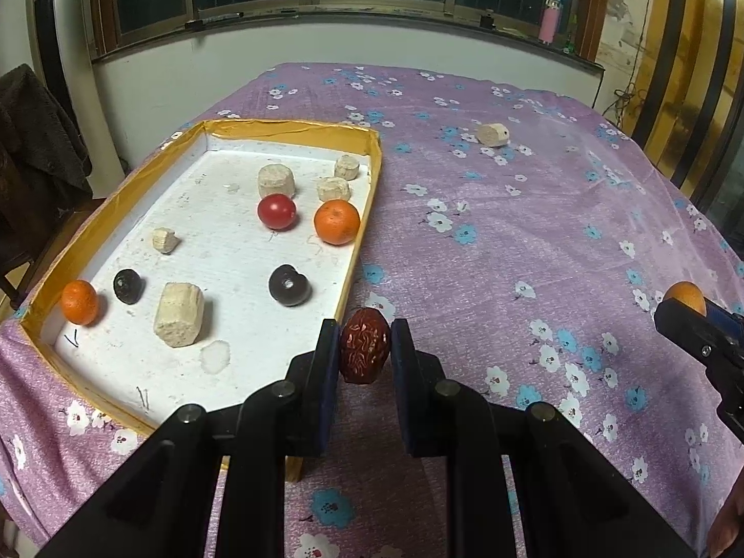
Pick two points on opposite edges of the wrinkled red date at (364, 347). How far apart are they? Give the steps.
Actual size ≈ 3.0 cm
Edge pixels: (364, 385), (366, 307)
Size in the image = √((366 − 364)² + (385 − 307)²) = 78 px
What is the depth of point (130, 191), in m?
0.23
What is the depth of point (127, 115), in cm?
135.8
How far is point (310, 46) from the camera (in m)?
1.13
